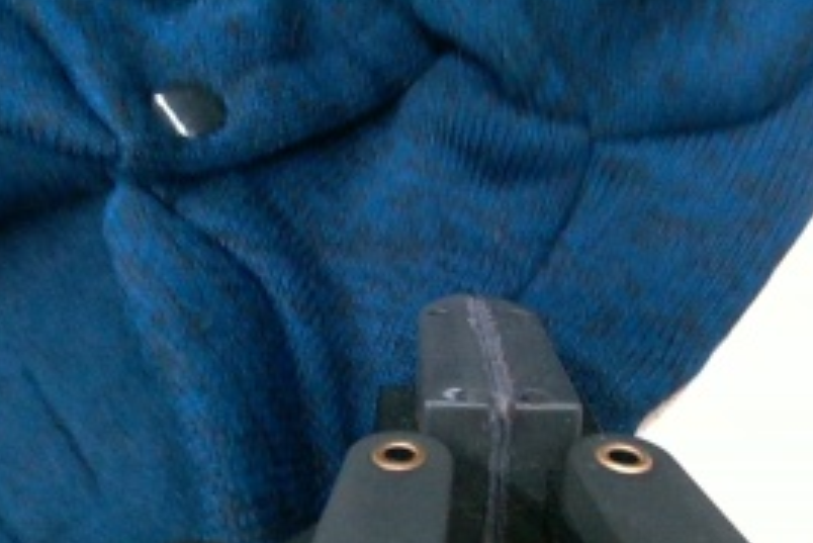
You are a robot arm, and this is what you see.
1. The button near 186,107: how wide?
1.4cm
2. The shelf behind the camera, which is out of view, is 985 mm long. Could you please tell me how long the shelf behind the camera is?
The shelf behind the camera is 985 mm long.
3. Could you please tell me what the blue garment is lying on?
A white surface
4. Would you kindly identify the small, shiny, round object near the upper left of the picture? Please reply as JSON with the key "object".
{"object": "button"}
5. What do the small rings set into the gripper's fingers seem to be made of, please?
Brass or copper-coloured metal
